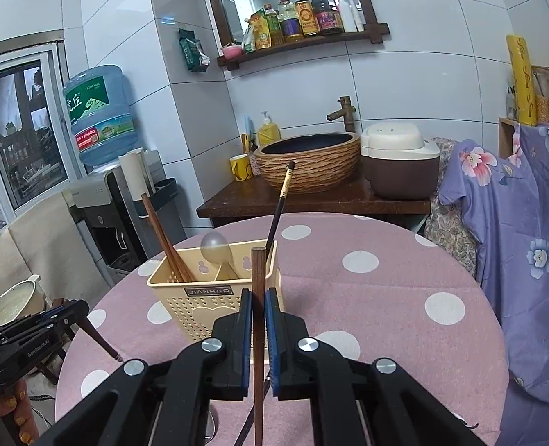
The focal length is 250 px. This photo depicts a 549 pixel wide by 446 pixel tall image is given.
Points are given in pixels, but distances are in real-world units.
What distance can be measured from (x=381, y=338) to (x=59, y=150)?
4.193 feet

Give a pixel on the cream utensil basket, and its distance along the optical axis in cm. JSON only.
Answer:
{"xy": [212, 307], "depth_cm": 25.0}

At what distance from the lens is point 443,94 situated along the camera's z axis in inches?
30.82

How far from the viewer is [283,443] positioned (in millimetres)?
191

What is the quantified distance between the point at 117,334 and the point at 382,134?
743mm

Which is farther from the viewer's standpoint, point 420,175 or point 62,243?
point 62,243

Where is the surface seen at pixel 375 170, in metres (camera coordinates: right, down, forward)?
(0.268, -0.141, 0.623)

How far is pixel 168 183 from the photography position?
2.911ft

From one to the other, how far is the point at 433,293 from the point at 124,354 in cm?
52.3

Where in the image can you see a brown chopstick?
[258,397]

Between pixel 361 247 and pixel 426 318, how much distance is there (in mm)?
215

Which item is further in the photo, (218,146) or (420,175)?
(218,146)

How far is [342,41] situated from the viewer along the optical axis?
0.821 metres

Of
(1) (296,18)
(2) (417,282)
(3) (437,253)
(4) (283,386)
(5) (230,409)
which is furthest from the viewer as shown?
(1) (296,18)

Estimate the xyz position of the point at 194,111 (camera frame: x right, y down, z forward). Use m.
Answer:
(-0.306, -0.444, 0.888)

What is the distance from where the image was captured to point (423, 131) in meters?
0.901

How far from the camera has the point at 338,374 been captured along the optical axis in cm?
6.1

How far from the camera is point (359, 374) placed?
0.065 meters

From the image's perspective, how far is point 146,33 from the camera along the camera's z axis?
2.155ft
